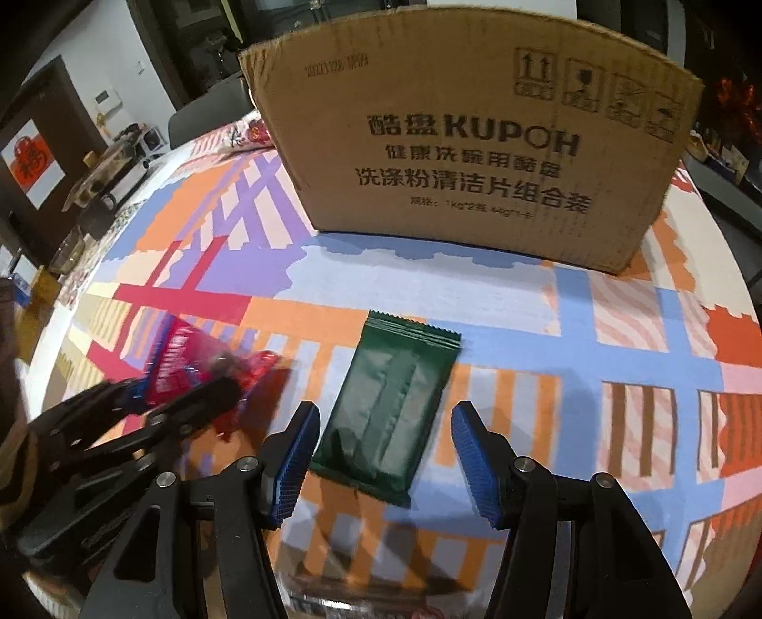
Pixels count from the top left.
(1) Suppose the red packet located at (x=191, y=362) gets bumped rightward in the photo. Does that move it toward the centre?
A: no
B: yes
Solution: B
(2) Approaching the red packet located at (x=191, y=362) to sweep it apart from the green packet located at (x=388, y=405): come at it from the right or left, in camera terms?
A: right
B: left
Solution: A
